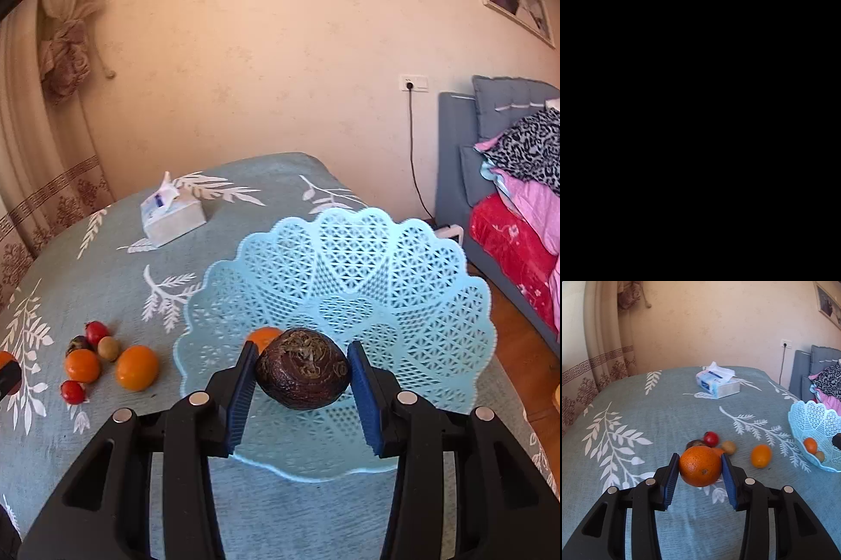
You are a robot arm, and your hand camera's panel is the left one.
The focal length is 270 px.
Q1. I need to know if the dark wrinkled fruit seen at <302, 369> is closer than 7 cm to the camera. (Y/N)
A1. N

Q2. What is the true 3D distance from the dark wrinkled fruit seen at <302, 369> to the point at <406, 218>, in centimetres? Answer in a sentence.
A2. Going straight from the dark wrinkled fruit seen at <302, 369> to the point at <406, 218> covers 157.4 cm.

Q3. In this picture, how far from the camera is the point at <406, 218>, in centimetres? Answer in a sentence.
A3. The point at <406, 218> has a depth from the camera of 142.8 cm.

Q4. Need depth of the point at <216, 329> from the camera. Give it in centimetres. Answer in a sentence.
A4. Looking through the camera, the point at <216, 329> is about 20.5 cm away.

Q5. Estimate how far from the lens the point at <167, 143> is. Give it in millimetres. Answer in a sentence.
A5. The z-distance from the camera to the point at <167, 143> is 979 mm.

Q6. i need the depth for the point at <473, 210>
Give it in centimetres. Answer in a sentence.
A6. The distance between the lens and the point at <473, 210> is 104.3 cm.

